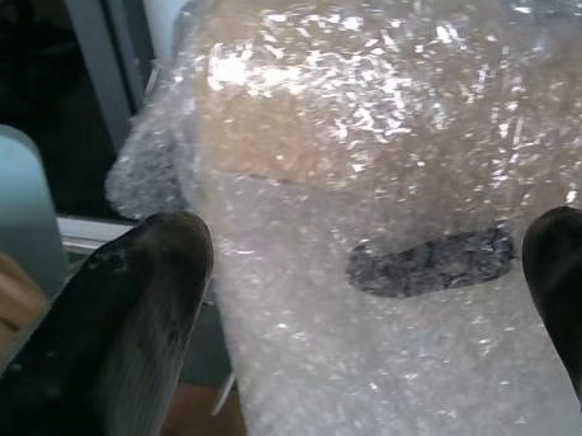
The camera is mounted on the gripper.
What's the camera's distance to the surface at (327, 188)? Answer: It's roughly 15.8 cm from the lens.
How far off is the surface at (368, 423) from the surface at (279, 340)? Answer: Straight line: 5.1 cm.
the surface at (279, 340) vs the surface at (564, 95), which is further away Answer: I think the surface at (279, 340).
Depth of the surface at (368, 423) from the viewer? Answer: It's roughly 21.3 cm from the lens.
